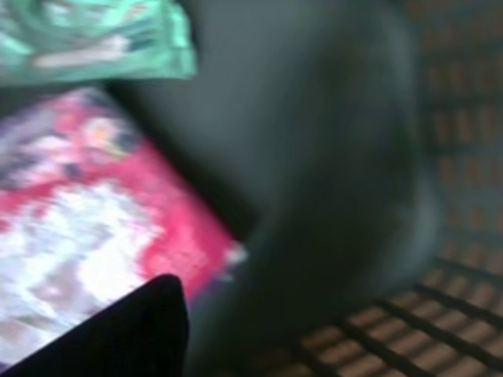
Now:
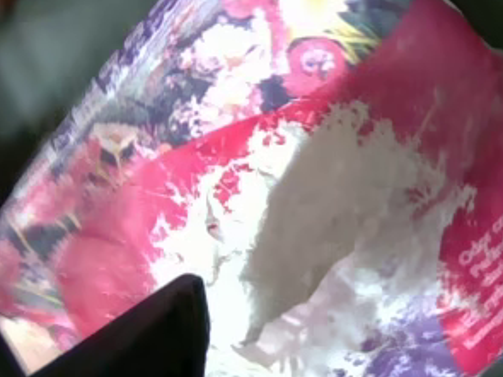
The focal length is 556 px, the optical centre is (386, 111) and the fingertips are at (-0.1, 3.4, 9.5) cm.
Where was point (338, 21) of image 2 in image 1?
[108, 143]
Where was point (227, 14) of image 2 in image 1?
[54, 131]
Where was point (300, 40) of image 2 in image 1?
[89, 148]
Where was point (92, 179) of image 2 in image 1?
out of view
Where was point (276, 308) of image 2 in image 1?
[58, 275]
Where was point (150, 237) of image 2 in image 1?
out of view
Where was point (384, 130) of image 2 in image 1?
[126, 194]
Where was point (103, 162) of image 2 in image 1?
out of view
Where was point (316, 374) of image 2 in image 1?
[73, 310]
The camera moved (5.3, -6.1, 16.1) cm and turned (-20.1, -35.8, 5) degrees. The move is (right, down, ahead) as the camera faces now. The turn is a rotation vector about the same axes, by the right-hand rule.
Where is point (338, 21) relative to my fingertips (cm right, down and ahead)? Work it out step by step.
Same point in image 1: (108, 143)
Lens distortion: small
Without the rotation = (108, 143) rotated by (20.1, 35.8, -5) degrees = (471, -49)
Parallax in x = 471 − 338 = 133 px
Pixels from centre = 471 − 386 = 85 px
Depth = (focal length × move right − pixels from centre × move ahead) ÷ parallax = (556 × 5.3 − 85 × 16.1) ÷ 133 = (2946.8 − 1368.5) ÷ 133 = 1578.3 ÷ 133 = 11.9 cm
Right of the camera = (x − centre x) × depth ÷ focal length = (338 − 386) × 11.9 ÷ 556 = -1.0 cm
Down from the camera = (y − centre y) × depth ÷ focal length = (21 − 111) × 11.9 ÷ 556 = -1.9 cm
Offset = (right, down, depth) − fingertips = (-1.0, -1.9, 11.9) − (-0.1, 3.4, 9.5) = (-0.9, -5.3, 2.4) cm
Would the fingertips close on that exact spot? no
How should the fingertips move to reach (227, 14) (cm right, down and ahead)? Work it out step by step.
Same point in image 1: (54, 131)
Lens distortion: small
Without the rotation = (54, 131) rotated by (20.1, 35.8, -5) degrees = (426, -53)
Parallax in x = 426 − 227 = 199 px
Pixels from centre = 426 − 386 = 40 px
Depth = (focal length × move right − pixels from centre × move ahead) ÷ parallax = (556 × 5.3 − 40 × 16.1) ÷ 199 = (2946.8 − 644) ÷ 199 = 2302.8 ÷ 199 = 11.6 cm
Right of the camera = (x − centre x) × depth ÷ focal length = (227 − 386) × 11.6 ÷ 556 = -3.3 cm
Down from the camera = (y − centre y) × depth ÷ focal length = (14 − 111) × 11.6 ÷ 556 = -2.0 cm
Offset = (right, down, depth) − fingertips = (-3.3, -2.0, 11.6) − (-0.1, 3.4, 9.5) = (-3.2, -5.4, 2.1) cm
Would the fingertips close on that exact spot? no
